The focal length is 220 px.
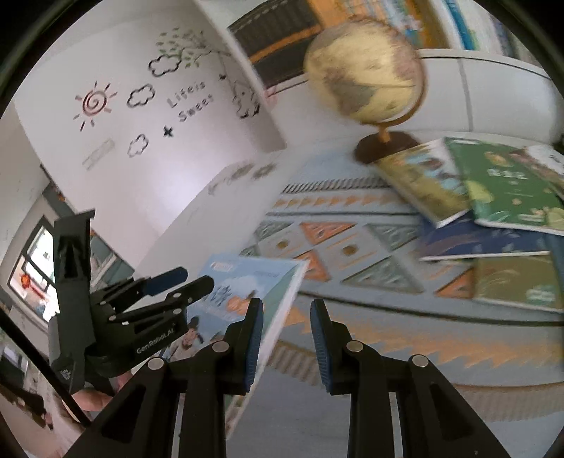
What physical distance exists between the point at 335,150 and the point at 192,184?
4.577 feet

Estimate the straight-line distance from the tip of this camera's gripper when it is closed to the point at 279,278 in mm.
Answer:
140

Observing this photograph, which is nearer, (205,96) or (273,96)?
(273,96)

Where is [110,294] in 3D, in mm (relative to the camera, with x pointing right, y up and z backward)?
(-178, -45, -165)

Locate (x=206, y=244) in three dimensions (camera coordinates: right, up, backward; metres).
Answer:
(-0.159, 0.012, -0.423)

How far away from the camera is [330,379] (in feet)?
0.22

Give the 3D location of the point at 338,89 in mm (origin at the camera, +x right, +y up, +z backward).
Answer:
(78, 234, -245)

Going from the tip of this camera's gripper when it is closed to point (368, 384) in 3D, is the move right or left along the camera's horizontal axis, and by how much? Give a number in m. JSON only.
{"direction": "right", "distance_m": 0.027}

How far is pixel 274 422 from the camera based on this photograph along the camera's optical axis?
0.500 feet

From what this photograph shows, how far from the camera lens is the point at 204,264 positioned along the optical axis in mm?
368

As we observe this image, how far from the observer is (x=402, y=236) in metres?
0.23

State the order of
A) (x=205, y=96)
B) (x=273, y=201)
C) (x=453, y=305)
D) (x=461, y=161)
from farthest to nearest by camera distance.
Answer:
(x=205, y=96)
(x=273, y=201)
(x=461, y=161)
(x=453, y=305)

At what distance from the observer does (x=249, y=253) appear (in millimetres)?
334

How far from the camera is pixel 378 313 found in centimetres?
18.5

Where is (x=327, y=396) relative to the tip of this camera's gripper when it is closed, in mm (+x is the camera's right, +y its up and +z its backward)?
(36, -89, -24)

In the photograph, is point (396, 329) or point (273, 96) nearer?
point (396, 329)

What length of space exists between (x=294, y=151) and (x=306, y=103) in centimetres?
14.3

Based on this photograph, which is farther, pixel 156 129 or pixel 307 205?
pixel 156 129

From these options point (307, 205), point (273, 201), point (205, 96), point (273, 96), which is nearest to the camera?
point (307, 205)

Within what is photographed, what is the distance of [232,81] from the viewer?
1619mm

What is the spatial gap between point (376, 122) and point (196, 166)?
1544mm

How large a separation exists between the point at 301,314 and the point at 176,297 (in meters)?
0.13

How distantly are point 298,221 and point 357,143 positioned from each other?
0.26 m

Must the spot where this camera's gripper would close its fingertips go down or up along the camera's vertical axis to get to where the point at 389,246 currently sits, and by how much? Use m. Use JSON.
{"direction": "up", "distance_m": 0.041}

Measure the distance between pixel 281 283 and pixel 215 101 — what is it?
1.98 metres

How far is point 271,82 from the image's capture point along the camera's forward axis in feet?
1.47

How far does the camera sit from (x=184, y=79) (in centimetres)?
124.4
